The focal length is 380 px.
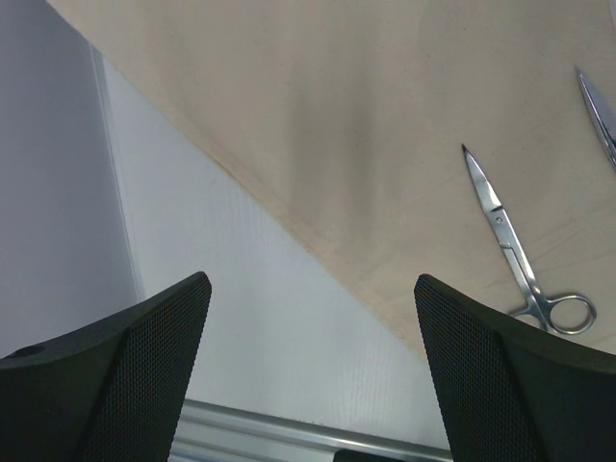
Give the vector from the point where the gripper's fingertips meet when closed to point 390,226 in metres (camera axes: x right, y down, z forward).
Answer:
(0.048, -0.025, 0.082)

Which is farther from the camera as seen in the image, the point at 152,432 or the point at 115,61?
the point at 115,61

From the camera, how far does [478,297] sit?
0.767 ft

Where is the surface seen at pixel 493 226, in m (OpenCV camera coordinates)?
(0.104, -0.004, 0.217)

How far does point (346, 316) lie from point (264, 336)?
0.227 ft

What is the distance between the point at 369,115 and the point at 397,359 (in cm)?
16.8

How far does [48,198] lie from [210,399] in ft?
0.678

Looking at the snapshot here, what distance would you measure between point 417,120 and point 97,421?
0.193 m

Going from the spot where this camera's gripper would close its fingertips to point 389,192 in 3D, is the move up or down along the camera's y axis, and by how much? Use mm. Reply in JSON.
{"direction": "up", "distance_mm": 45}

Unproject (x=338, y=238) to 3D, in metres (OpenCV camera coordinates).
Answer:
(0.015, 0.003, 0.241)

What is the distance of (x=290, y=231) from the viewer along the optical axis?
24.7cm

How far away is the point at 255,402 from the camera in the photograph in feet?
1.032

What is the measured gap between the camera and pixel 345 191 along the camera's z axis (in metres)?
0.230

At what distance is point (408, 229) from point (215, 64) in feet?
0.498

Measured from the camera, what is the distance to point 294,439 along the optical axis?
12.55 inches

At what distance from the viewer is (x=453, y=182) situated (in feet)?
0.699

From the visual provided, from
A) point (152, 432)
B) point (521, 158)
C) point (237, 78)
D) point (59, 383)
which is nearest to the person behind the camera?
point (59, 383)

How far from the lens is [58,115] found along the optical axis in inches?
10.11

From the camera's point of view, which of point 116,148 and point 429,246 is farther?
point 116,148

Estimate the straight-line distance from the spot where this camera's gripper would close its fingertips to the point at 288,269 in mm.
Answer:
113

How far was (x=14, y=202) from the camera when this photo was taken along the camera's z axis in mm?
241

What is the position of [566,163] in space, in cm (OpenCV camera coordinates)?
(13.3, -3.7, 19.6)

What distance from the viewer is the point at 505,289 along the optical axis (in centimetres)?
22.8

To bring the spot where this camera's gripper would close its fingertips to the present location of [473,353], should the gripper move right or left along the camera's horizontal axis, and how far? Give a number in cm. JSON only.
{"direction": "right", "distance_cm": 4.2}

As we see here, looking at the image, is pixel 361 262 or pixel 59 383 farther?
pixel 361 262

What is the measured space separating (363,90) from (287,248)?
11.1 centimetres

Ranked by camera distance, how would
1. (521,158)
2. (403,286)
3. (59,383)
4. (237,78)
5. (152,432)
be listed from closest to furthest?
1. (59,383)
2. (152,432)
3. (521,158)
4. (237,78)
5. (403,286)
